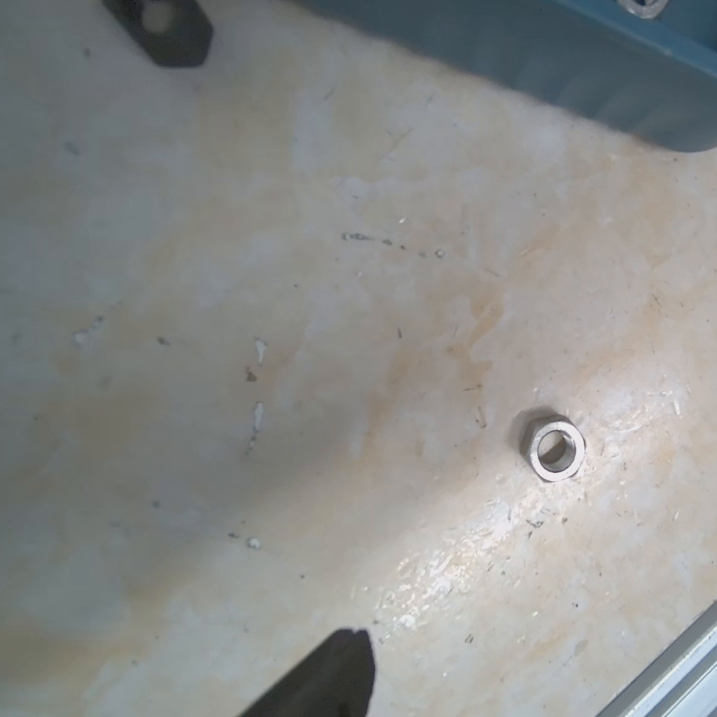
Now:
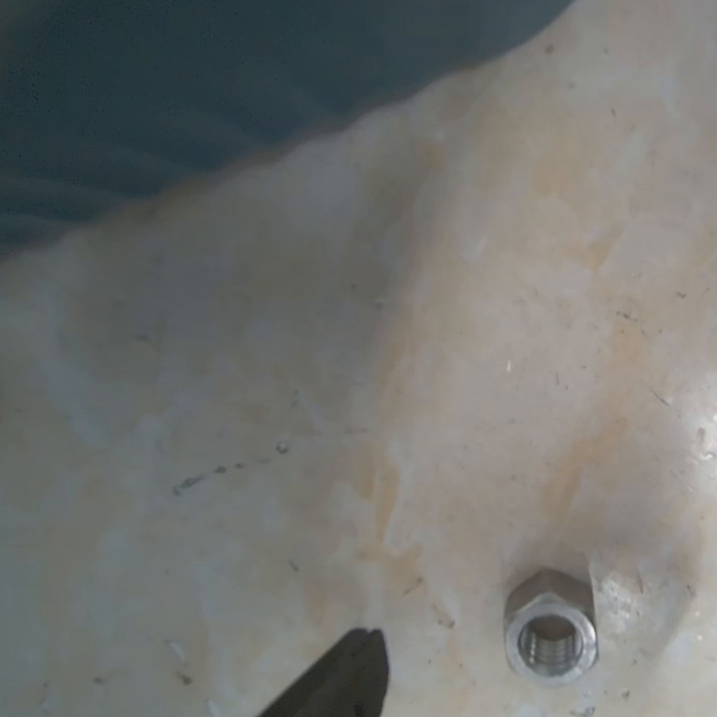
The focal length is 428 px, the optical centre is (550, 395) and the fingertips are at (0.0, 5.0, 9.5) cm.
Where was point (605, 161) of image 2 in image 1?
[676, 222]
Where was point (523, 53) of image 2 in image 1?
[664, 152]
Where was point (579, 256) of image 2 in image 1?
[648, 257]
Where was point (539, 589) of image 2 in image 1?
[559, 420]
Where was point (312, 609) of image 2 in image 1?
[394, 370]
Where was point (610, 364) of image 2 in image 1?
[638, 318]
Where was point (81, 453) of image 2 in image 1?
[283, 167]
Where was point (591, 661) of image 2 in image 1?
[560, 487]
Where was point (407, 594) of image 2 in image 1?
[466, 391]
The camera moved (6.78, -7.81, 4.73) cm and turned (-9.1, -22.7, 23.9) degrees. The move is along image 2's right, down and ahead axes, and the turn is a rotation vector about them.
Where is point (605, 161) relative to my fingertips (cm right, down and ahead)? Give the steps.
In image 1: (676, 222)
Lens distortion: small
Without the rotation = (676, 222) rotated by (9.1, 22.7, -23.9) degrees = (783, 2)
Shift in x = 783 − 605 = 178 px
Pixels from centre = 783 − 550 = 233 px
Depth = (focal length × move right − pixels from centre × move ahead) / shift = (428 × 6.78 − 233 × 4.73) / 178 = (2901.84 − 1102.09) / 178 = 1799.75 / 178 = 10.1 cm
Right of the camera ≈ 1.3 cm
Down from the camera ≈ -5.2 cm
Offset = (right, down, depth) − fingertips = (1.3, -5.2, 10.1) − (0.0, 5.0, 9.5) = (1.3, -10.2, 0.6) cm
Would the fingertips close on that exact spot? no
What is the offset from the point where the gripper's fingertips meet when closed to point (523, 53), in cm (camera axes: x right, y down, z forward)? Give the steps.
In image 1: (664, 152)
Lens distortion: small
Without the rotation = (664, 152) rotated by (9.1, 22.7, -23.9) degrees = (732, -75)
Shift in x = 732 − 523 = 209 px
Pixels from centre = 732 − 550 = 182 px
Depth = (focal length × move right − pixels from centre × move ahead) / shift = (428 × 6.78 − 182 × 4.73) / 209 = (2901.84 − 860.86) / 209 = 2040.98 / 209 = 9.8 cm
Right of the camera ≈ -0.6 cm
Down from the camera ≈ -7.3 cm
Offset = (right, down, depth) − fingertips = (-0.6, -7.3, 9.8) − (0.0, 5.0, 9.5) = (-0.6, -12.3, 0.3) cm
Would the fingertips close on that exact spot? no
